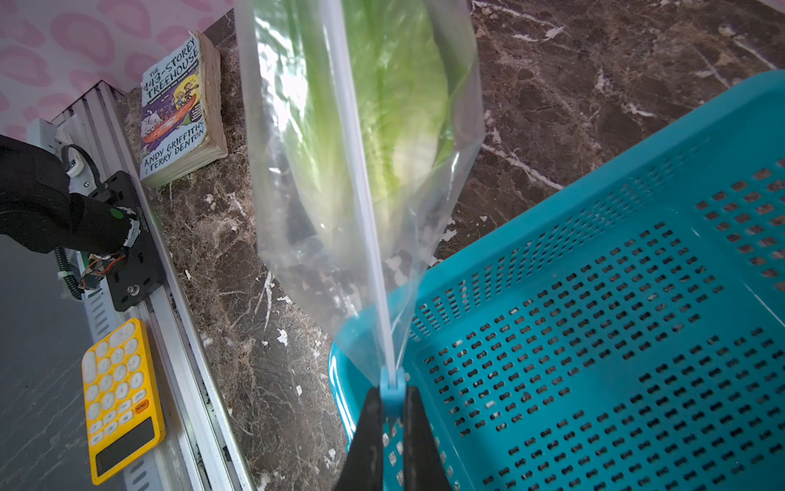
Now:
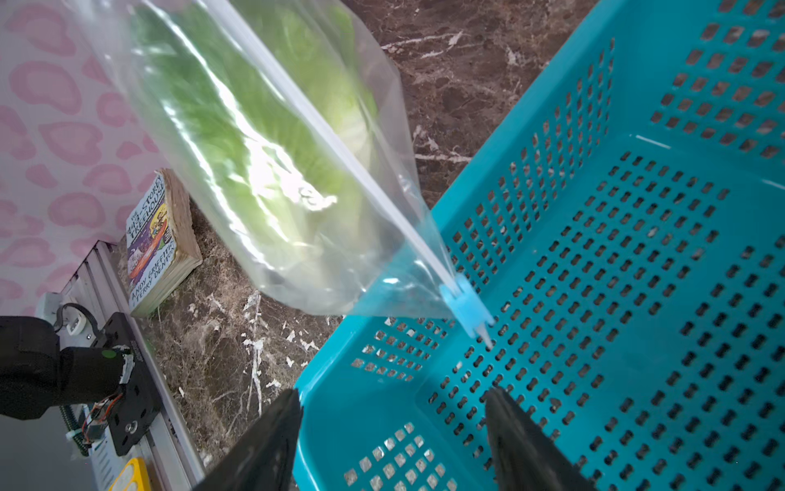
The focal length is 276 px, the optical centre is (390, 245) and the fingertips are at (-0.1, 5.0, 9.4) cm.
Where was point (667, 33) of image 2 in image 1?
[755, 143]
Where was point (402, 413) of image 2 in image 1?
[404, 364]
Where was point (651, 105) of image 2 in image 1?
[703, 194]
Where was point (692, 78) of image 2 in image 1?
[749, 190]
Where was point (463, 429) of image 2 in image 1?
[447, 391]
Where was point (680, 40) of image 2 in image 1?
[760, 156]
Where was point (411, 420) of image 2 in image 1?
[408, 371]
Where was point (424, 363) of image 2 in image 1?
[433, 331]
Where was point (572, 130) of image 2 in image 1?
[637, 193]
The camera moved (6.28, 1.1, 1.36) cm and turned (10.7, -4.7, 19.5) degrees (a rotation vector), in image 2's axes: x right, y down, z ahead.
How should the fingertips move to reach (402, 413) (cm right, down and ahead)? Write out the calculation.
Match in image 1: (404, 364)
Lens distortion: small
With the camera's turn undone = (404, 364) rotated by (-10.7, 4.7, -19.5) degrees = (482, 415)
Disparity in x = 482 - 402 = 80 px
Pixels from centre = 482 - 390 = 92 px
Depth = (focal length * move right - pixels from centre * move ahead) / disparity = (276 * 6.28 - 92 * 1.36) / 80 = (1733.28 - 125.12) / 80 = 1608.16 / 80 = 20.1 cm
Right of the camera ~ 0.9 cm
Down from the camera ~ 11.5 cm
From the fingertips = (right, down, depth) - fingertips = (0.9, 11.5, 20.1) - (-0.1, 5.0, 9.4) = (1.0, 6.5, 10.7) cm
Would the fingertips close on that exact spot? no
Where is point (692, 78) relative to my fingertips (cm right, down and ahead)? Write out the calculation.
Match in image 1: (749, 190)
Lens distortion: small
With the camera's turn undone = (749, 190) rotated by (-10.7, 4.7, -19.5) degrees = (757, 113)
Disparity in x = 757 - 692 = 65 px
Pixels from centre = 757 - 390 = 367 px
Depth = (focal length * move right - pixels from centre * move ahead) / disparity = (276 * 6.28 - 367 * 1.36) / 65 = (1733.28 - 499.12) / 65 = 1234.16 / 65 = 19.0 cm
Right of the camera ~ 20.8 cm
Down from the camera ~ -10.8 cm
From the fingertips = (right, down, depth) - fingertips = (20.8, -10.8, 19.0) - (-0.1, 5.0, 9.4) = (20.9, -15.8, 9.6) cm
Would the fingertips close on that exact spot? no
